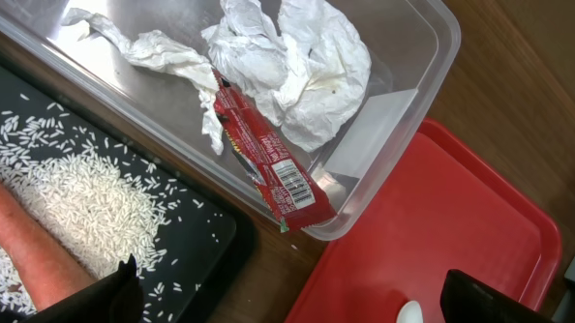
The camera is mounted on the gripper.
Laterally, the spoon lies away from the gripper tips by 132 mm right.
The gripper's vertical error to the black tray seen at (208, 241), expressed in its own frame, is 102 mm down.
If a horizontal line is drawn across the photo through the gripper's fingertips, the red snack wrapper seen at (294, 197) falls above it.
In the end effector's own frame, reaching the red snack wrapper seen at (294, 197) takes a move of 2 mm right, 24 mm down and 95 mm forward.
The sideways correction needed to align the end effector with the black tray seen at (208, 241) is 73 mm left.
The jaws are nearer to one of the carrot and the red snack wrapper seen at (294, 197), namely the red snack wrapper.
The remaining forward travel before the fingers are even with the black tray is 152 mm.
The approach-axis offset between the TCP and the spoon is 171 mm.
